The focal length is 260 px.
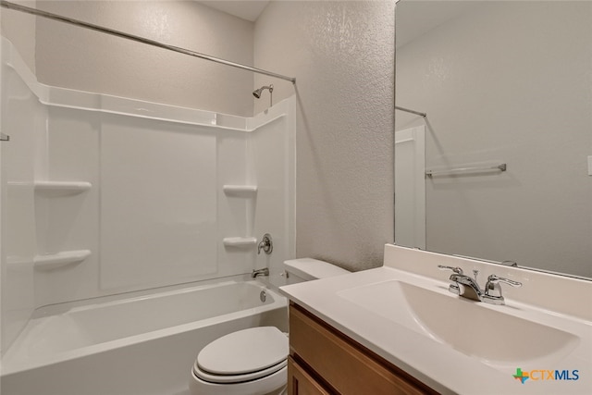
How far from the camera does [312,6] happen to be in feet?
5.45

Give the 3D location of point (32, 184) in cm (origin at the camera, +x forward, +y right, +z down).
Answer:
(154, -156, -8)

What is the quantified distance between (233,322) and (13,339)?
103cm

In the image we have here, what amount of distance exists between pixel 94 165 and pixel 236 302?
1.45 metres

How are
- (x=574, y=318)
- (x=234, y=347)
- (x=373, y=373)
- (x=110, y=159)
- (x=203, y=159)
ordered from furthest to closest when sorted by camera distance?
1. (x=203, y=159)
2. (x=110, y=159)
3. (x=234, y=347)
4. (x=574, y=318)
5. (x=373, y=373)

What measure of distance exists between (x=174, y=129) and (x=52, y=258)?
1167mm

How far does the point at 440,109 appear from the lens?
101 centimetres

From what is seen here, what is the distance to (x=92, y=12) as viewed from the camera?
74.4 inches

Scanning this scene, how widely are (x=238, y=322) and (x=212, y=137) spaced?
1.49 metres

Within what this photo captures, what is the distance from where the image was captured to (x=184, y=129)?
2.11 metres

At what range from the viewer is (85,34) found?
1860mm

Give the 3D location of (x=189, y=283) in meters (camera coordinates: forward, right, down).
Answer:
(2.10, -0.86, 0.69)

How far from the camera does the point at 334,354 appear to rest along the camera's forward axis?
65 cm

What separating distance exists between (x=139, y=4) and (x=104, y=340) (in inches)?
96.1

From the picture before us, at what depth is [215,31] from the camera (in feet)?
7.73

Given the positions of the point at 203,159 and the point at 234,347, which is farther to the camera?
the point at 203,159

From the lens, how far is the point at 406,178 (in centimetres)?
112

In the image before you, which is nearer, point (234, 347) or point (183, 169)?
point (234, 347)

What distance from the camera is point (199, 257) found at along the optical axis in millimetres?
2139

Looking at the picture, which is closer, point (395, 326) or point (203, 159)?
point (395, 326)

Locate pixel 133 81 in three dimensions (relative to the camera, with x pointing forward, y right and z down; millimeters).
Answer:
(2021, -1261, -898)

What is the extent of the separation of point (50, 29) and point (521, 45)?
2.64 metres

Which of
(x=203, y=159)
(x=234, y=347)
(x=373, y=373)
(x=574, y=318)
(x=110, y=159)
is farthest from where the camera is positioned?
(x=203, y=159)
